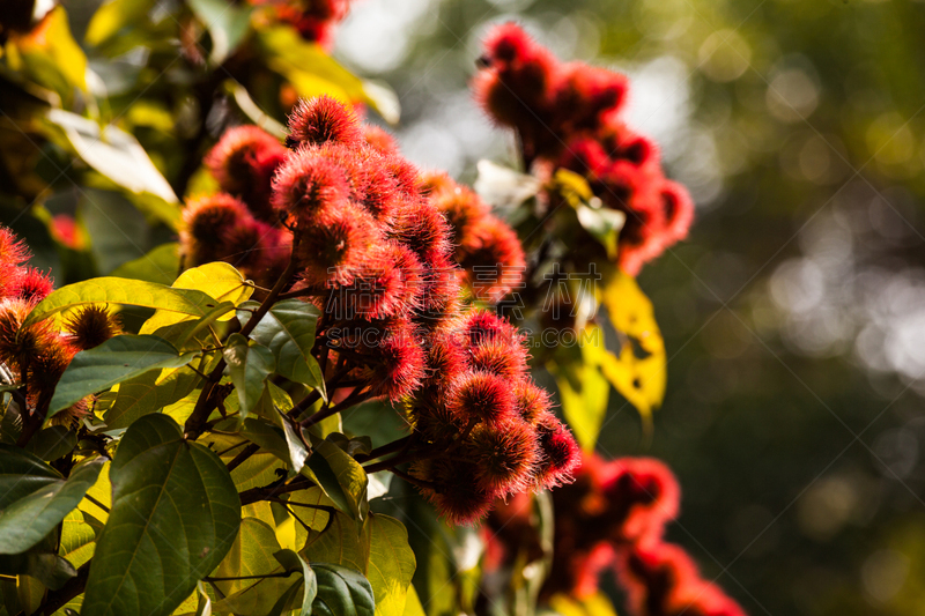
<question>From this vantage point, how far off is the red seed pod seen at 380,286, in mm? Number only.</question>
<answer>413</answer>
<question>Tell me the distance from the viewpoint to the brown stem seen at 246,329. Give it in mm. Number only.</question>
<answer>403</answer>
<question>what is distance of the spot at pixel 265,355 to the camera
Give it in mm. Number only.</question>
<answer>388</answer>
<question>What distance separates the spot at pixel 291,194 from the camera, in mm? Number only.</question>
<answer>394</answer>
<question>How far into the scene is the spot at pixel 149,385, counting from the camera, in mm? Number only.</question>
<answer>424</answer>
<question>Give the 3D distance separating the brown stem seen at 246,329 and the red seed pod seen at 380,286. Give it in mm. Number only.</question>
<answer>59</answer>
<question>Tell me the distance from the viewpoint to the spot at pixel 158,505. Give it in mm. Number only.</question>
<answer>377</answer>
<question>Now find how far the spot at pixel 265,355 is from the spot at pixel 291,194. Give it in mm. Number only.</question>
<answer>66</answer>
